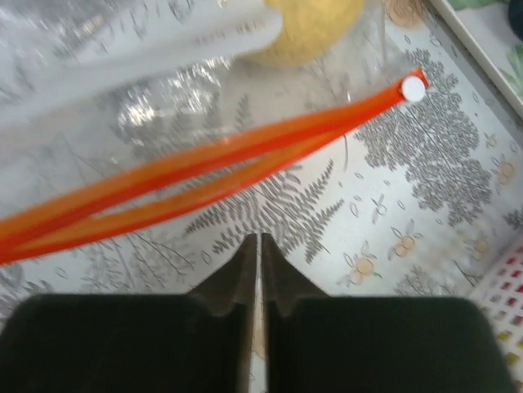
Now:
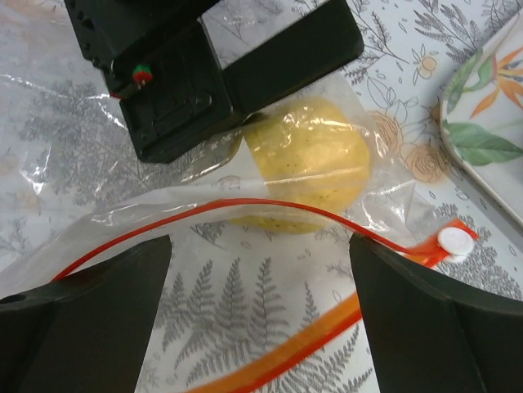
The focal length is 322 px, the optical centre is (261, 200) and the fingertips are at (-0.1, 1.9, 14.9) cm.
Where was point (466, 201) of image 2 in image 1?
[438, 47]
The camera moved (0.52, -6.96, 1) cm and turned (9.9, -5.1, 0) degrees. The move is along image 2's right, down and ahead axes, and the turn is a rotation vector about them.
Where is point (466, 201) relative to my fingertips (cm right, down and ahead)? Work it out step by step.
In image 1: (438, 47)
Lens distortion: small
Corrected for the turn = (438, 47) rotated by (-9.9, 5.1, 0) degrees = (464, 105)
Disparity in y = 105 − 201 = -96 px
Pixels from centre = 105 − 200 = -95 px
Depth = (focal length × move down − pixels from centre × move ahead) ÷ disparity = (322 × (-6.96) − (-95) × 1) ÷ (-96) = (-2241.12 − (-95)) ÷ (-96) = -2146.12 ÷ (-96) = 22.4 cm
Right of the camera = (x − centre x) × depth ÷ focal length = (466 − 261) × 22.4 ÷ 322 = 14.3 cm
Down from the camera = (y − centre y) × depth ÷ focal length = (201 − 200) × 22.4 ÷ 322 = 0.1 cm
From the fingertips = (right, down, depth) − fingertips = (14.3, 0.1, 22.4) − (-0.1, 1.9, 14.9) = (14.4, -1.8, 7.5) cm
Between the fingers? no
